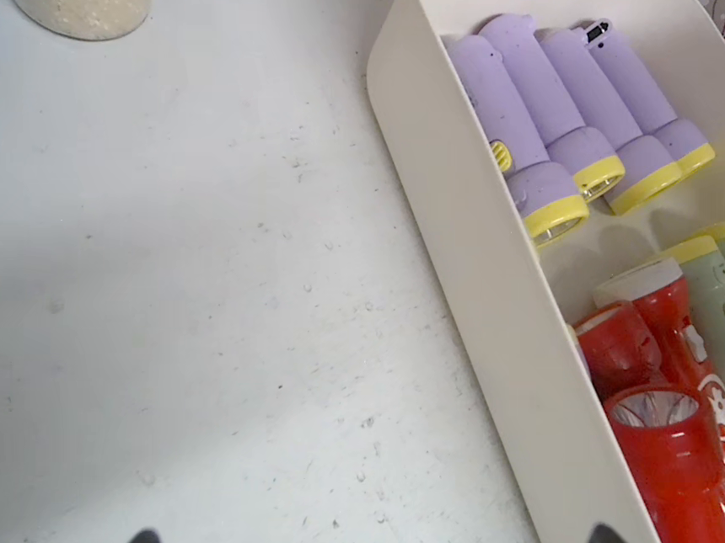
Is the separation between point (201, 103) and the camera under 680 millimetres?
Answer: Yes.
Where along the depth axis is point (69, 530), counting from the camera (millimetres)?
Answer: 198 millimetres.
Please compare point (92, 315) and point (626, 393) and say which is nearer to the camera.
Answer: Point (92, 315).
Let me know the depth of point (356, 279). Report lengths in millimetres.
Answer: 279 millimetres.
How far off is point (330, 220) from whoever took this picture (millimetres)?
Answer: 285 millimetres.
camera to point (331, 422) distance pls
Report lengths in millimetres.
Answer: 249 millimetres.
